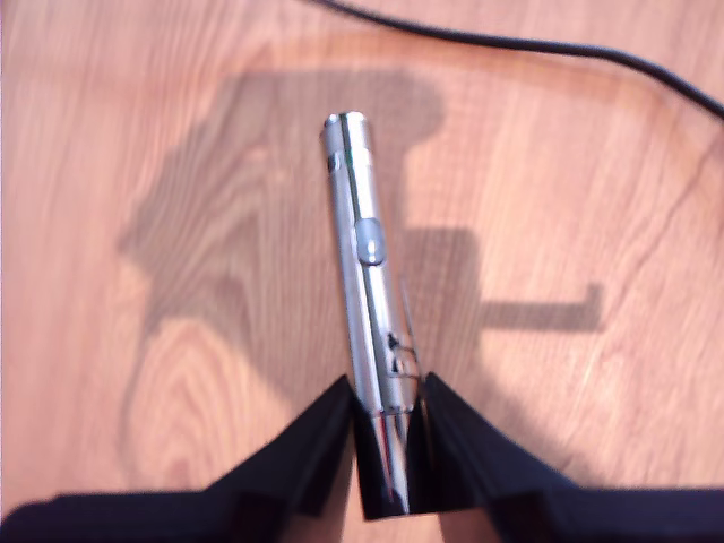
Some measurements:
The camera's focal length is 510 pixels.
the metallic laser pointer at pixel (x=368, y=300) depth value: 12.2 centimeters
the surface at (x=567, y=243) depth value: 20.4 centimeters
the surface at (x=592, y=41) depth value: 19.7 centimeters
